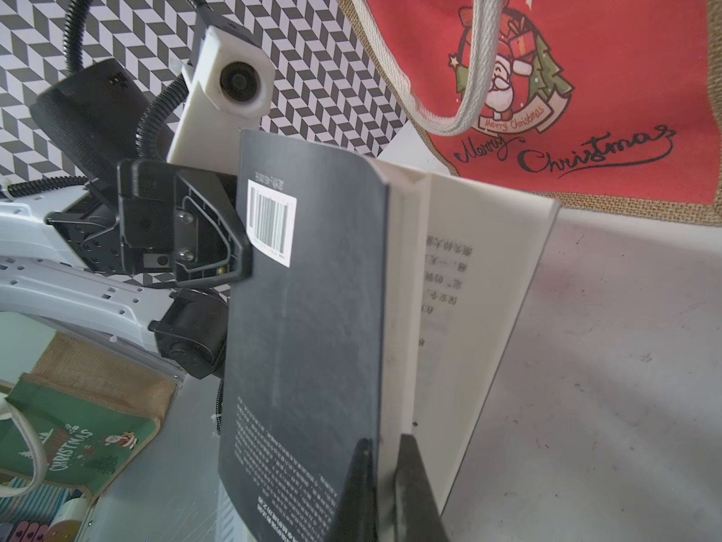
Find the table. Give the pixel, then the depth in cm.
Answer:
column 639, row 375, 16.4 centimeters
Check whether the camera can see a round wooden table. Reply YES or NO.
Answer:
NO
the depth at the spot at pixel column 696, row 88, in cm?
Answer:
15.3 centimeters, roughly.
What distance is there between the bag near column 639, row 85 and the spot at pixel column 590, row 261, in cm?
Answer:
Around 10.4 centimeters, point to point.
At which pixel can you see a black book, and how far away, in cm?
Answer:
column 311, row 329, 11.2 centimeters
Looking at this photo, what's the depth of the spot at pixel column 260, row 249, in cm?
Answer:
That's 14.1 centimeters.
